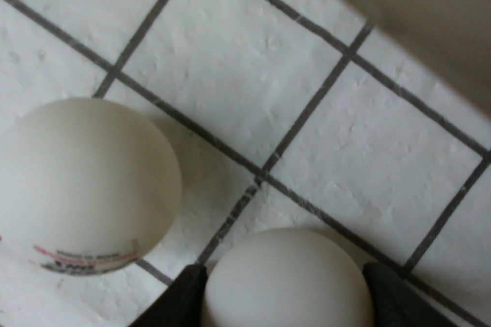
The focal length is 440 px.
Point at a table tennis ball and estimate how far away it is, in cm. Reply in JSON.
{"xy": [85, 177], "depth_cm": 8.9}
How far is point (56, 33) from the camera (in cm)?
11.8
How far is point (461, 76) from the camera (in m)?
0.121
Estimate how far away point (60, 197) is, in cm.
8.7
